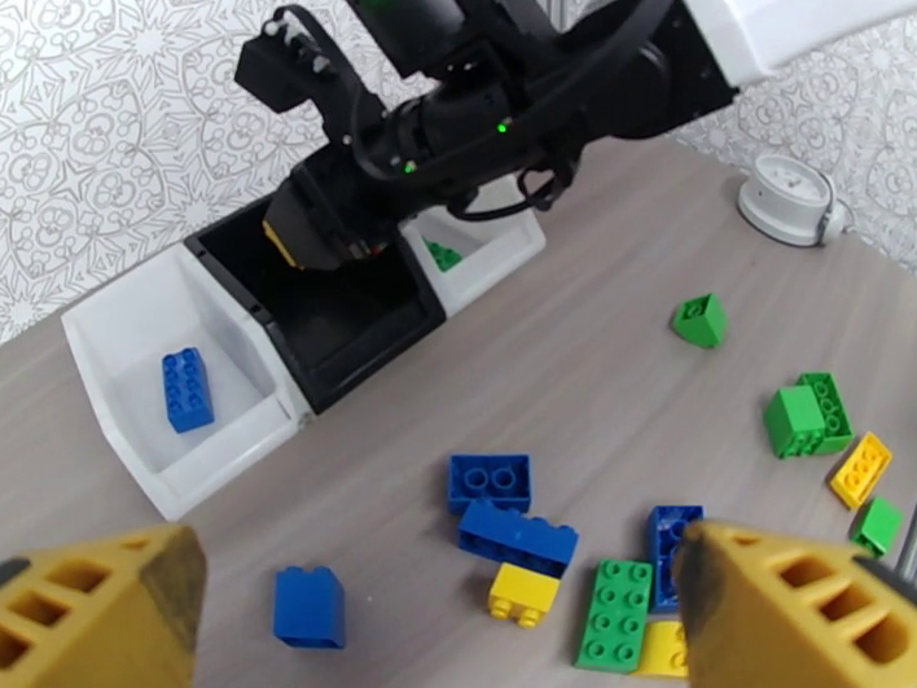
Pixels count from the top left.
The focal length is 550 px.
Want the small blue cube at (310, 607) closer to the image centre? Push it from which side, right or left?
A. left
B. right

A

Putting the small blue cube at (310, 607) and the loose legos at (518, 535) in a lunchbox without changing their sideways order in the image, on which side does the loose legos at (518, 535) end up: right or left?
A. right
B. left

A

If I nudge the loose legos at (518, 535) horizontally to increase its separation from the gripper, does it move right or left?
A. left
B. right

B

